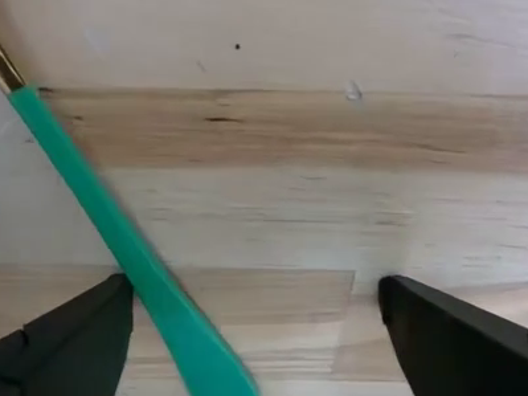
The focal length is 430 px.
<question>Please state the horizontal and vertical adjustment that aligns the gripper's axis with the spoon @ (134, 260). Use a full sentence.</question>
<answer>Depth aside, aligning with the spoon @ (134, 260) needs a move of 3.1 cm to the left and 1.3 cm up.</answer>
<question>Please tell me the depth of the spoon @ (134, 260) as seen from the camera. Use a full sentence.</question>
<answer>The distance between the camera and the spoon @ (134, 260) comes out to 9.7 cm.</answer>
